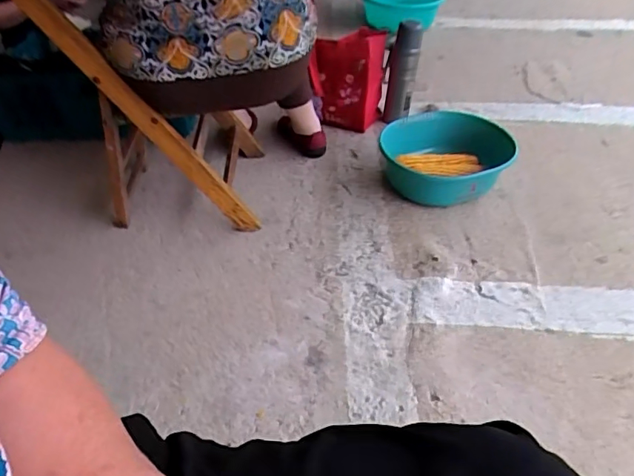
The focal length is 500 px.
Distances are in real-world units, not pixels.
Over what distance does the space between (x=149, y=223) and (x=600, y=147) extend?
1260 millimetres

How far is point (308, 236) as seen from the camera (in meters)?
1.168

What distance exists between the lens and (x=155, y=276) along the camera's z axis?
3.539 ft

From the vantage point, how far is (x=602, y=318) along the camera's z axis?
95.5cm

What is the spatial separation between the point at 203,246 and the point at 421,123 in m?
0.643

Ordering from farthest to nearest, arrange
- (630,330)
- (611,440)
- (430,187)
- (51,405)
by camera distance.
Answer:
1. (430,187)
2. (630,330)
3. (611,440)
4. (51,405)

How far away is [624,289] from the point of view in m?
1.015

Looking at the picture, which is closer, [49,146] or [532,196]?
[532,196]

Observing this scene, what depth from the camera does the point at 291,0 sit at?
913 mm

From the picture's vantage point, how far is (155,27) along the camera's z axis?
0.832 m

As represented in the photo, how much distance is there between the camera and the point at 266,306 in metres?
0.995

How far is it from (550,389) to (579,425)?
2.64 inches

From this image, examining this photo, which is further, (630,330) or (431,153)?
(431,153)

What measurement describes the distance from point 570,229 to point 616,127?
0.624 meters

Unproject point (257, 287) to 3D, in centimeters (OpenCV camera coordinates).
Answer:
(-12.5, 10.3, 103.1)

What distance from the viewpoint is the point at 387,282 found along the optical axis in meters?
1.033

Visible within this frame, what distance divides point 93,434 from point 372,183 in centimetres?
113.2

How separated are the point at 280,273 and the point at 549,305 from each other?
53.5 cm

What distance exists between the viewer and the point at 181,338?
0.943m

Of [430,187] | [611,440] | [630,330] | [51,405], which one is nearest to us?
[51,405]

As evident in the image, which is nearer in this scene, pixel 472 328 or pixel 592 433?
pixel 592 433

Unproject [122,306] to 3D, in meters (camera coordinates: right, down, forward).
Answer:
(-0.417, 0.147, 1.051)

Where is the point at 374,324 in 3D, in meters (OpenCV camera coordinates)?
(0.109, 0.165, 0.955)
